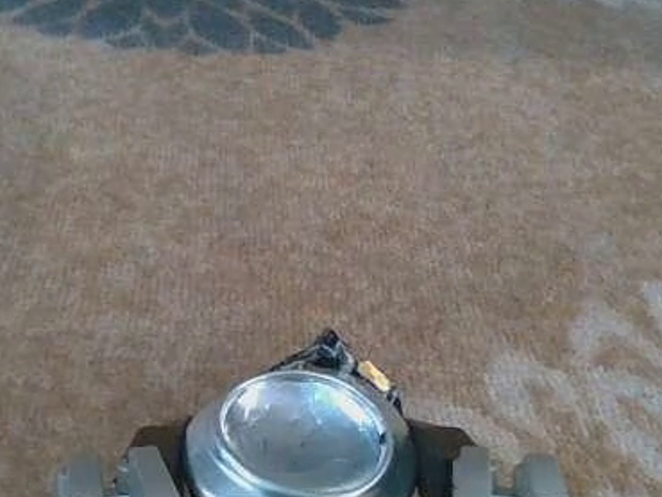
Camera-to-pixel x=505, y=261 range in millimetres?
~316 mm.
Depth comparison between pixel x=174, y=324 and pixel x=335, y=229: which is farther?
Pixel x=335, y=229.
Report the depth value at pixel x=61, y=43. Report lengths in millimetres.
~389 mm.
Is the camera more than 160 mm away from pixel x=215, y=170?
Yes.
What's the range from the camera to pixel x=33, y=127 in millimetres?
~330 mm.
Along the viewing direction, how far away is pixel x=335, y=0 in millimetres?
~482 mm.
